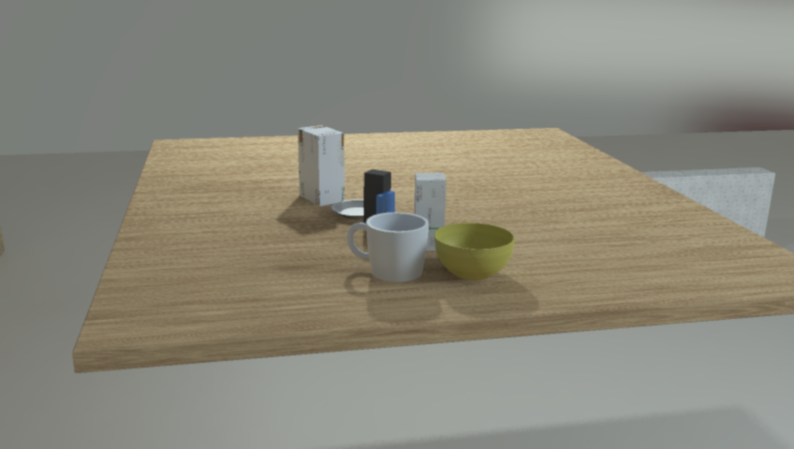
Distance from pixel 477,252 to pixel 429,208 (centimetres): 16 centimetres
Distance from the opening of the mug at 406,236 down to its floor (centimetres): 7 centimetres
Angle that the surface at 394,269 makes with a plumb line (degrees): 8°
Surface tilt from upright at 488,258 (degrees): 8°
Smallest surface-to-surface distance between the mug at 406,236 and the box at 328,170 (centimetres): 30 centimetres
